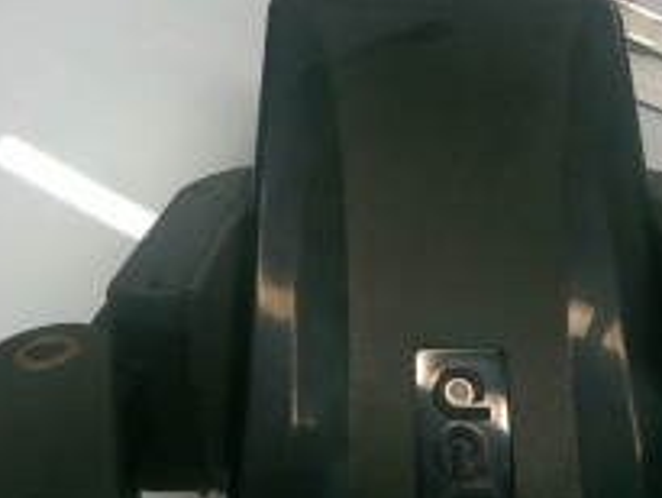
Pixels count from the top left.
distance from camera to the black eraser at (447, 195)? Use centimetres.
8 centimetres

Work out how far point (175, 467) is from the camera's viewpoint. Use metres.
0.07 metres

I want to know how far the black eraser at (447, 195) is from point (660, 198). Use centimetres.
3 centimetres

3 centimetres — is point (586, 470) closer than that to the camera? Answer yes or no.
no

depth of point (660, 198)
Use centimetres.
9 centimetres

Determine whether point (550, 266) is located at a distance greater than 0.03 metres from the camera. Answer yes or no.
yes

